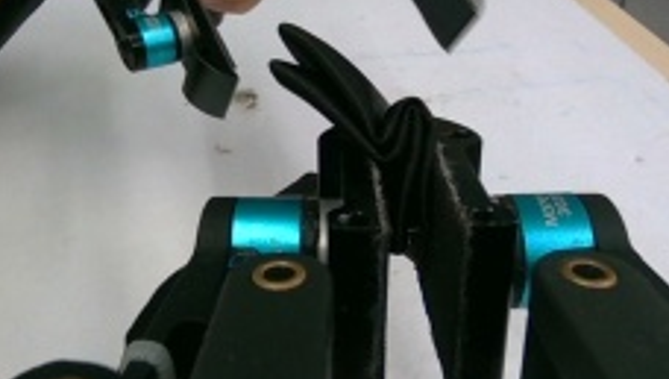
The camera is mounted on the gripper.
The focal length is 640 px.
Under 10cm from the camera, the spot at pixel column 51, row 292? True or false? False
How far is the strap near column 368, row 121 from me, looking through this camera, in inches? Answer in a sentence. The strap near column 368, row 121 appears at a camera distance of 4.5in.
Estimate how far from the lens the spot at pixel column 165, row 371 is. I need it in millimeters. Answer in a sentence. The depth of the spot at pixel column 165, row 371 is 64mm.
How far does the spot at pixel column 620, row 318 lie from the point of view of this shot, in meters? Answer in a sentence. In this image, the depth of the spot at pixel column 620, row 318 is roughly 0.062m.
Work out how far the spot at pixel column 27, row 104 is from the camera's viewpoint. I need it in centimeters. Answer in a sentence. The z-distance from the camera to the spot at pixel column 27, row 104 is 39.6cm.
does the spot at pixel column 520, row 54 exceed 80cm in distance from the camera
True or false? False
